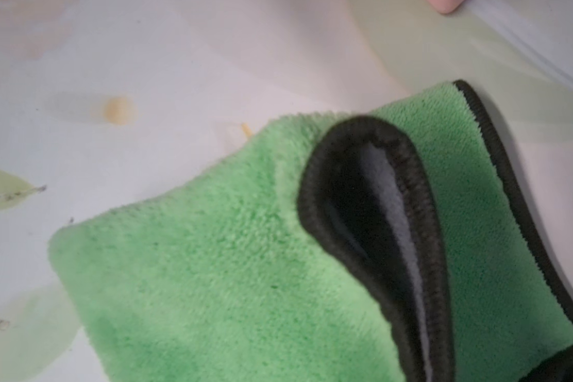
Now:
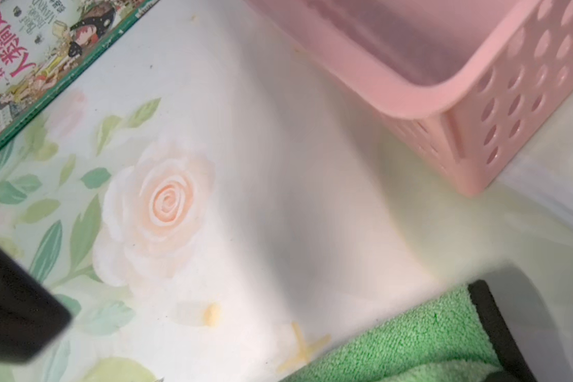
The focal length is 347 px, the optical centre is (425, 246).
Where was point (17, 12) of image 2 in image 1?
out of view
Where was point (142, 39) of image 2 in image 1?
out of view
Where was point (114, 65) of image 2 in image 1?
out of view
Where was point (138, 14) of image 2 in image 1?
out of view
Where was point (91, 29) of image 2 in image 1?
out of view
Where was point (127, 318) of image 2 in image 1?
out of view
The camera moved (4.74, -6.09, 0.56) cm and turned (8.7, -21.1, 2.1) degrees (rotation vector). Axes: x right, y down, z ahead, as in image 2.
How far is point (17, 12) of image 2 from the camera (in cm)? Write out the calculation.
Same point in image 1: out of view, so can't triangulate
Depth ≈ 31.0 cm
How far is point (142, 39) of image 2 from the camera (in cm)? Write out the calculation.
Same point in image 1: out of view, so can't triangulate
Depth ≈ 27.2 cm
